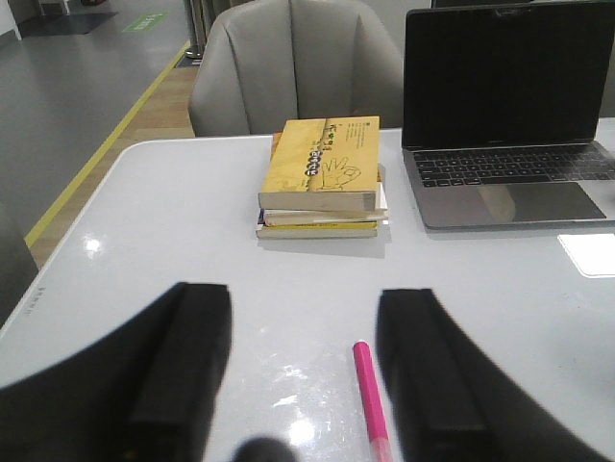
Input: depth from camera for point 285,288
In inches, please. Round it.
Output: 21 in
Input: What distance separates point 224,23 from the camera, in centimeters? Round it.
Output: 103 cm
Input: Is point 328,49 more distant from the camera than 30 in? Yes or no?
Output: Yes
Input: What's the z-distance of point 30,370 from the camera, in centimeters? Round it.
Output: 46 cm
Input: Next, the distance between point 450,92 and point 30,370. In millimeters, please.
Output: 643 mm
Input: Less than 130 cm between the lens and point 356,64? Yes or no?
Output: Yes
